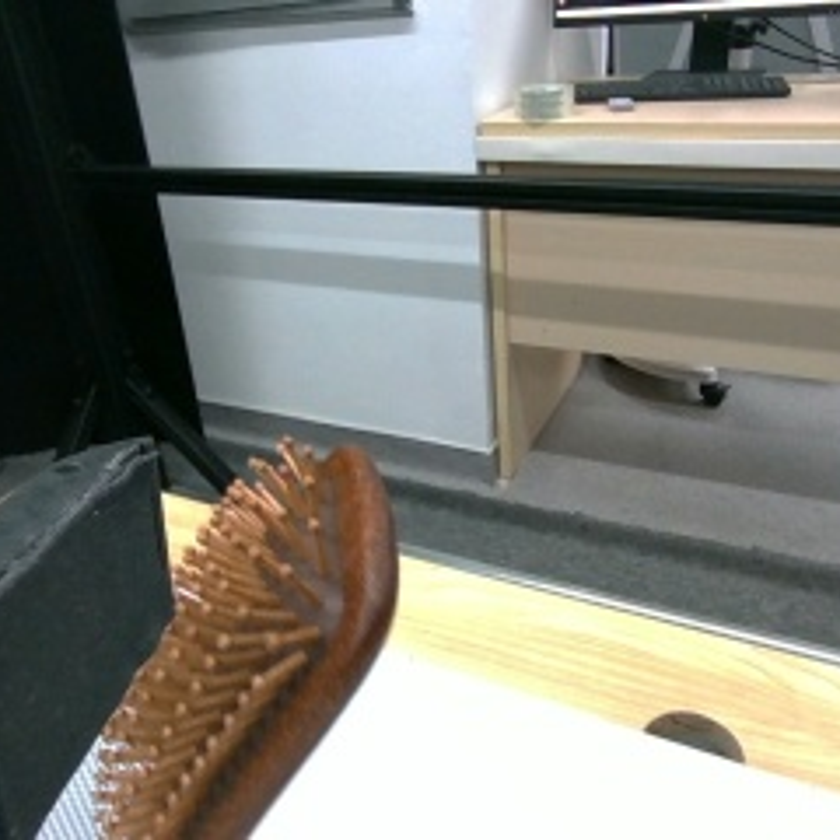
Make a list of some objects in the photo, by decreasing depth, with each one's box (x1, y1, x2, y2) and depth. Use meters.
black keyboard: [574, 70, 791, 105], 1.423 m
tape roll: [518, 84, 574, 122], 1.260 m
brown wooden hairbrush: [94, 441, 399, 836], 0.176 m

